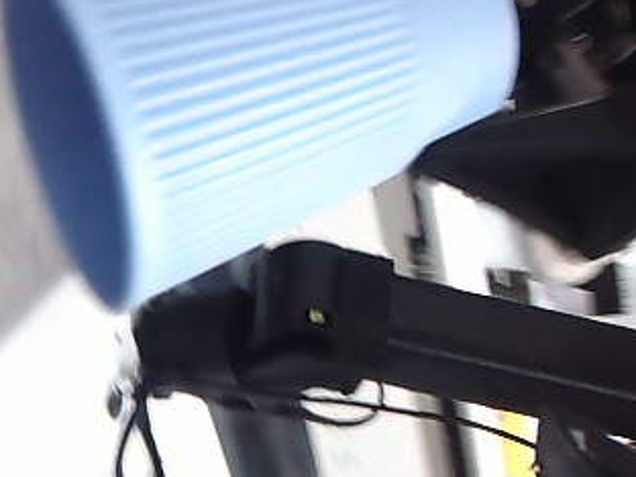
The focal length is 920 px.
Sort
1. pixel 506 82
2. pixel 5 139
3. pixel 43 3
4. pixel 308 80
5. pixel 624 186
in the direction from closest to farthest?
pixel 43 3, pixel 308 80, pixel 506 82, pixel 624 186, pixel 5 139

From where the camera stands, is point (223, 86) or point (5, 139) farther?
point (5, 139)

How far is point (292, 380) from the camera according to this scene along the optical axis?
44.0 centimetres

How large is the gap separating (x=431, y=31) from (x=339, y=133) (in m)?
0.037

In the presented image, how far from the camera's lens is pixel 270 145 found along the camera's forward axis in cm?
17.3

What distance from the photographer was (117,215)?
6.26 inches

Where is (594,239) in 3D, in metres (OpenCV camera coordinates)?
(0.088, 0.000, 0.308)

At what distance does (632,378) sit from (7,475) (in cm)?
32.3

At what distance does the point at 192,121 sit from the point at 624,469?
9.1 cm

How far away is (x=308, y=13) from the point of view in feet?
0.595

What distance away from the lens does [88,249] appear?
174mm

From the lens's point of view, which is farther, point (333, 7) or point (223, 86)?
point (333, 7)

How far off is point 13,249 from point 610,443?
14.61 inches

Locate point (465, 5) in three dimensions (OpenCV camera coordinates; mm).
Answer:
(34, -55, 220)

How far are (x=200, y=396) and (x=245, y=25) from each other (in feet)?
0.949

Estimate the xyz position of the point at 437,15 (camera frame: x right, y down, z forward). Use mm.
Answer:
(27, -50, 209)

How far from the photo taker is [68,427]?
1.538ft

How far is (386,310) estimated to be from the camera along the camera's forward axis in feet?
1.616

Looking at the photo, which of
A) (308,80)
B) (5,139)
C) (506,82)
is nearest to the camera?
(308,80)

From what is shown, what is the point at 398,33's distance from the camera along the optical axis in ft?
0.645

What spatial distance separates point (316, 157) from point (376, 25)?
0.104 ft

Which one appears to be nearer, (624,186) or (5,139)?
(624,186)

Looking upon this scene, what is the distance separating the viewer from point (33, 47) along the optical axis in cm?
16.7
